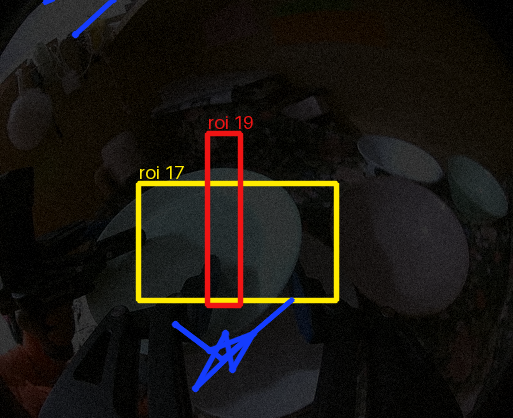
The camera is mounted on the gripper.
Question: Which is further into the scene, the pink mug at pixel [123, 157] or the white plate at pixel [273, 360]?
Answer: The pink mug.

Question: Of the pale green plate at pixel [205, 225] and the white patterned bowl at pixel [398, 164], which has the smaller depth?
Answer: The pale green plate.

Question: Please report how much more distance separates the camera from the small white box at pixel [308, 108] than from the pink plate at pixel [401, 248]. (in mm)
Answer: Approximately 110 mm.

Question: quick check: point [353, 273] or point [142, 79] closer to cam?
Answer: Point [353, 273].

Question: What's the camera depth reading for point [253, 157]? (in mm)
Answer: Approximately 360 mm.

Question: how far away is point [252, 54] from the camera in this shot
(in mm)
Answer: Approximately 315 mm.

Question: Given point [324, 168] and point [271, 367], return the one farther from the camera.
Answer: Point [324, 168].

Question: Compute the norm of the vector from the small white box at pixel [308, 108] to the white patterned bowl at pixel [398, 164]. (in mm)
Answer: Approximately 180 mm.

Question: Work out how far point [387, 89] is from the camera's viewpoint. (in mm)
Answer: Approximately 222 mm.

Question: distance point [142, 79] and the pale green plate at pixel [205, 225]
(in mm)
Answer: Approximately 415 mm.

